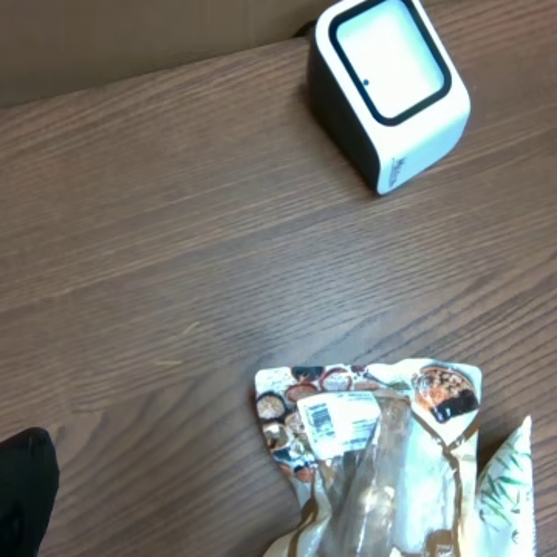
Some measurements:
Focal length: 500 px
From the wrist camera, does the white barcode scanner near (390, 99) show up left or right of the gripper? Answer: Right
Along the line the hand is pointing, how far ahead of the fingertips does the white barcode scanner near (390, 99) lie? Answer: 0.300 metres
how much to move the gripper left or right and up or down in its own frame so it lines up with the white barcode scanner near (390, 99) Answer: 0.053 metres to the right, then 0.031 metres up
